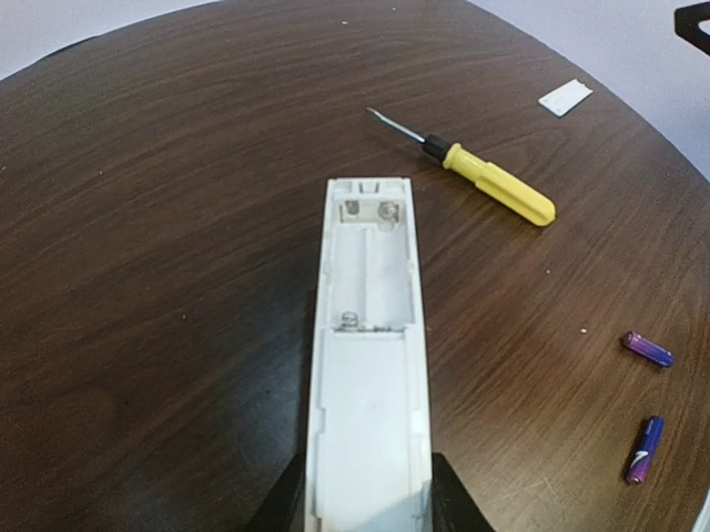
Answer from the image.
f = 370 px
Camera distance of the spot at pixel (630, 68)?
That's 41.8 cm.

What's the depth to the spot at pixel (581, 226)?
It's about 24.1 cm away.

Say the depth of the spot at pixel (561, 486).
Roughly 14.3 cm.

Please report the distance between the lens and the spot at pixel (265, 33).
32.7 cm from the camera.

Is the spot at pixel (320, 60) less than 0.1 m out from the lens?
No

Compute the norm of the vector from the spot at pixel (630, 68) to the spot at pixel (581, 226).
Straight line: 42.4 cm.

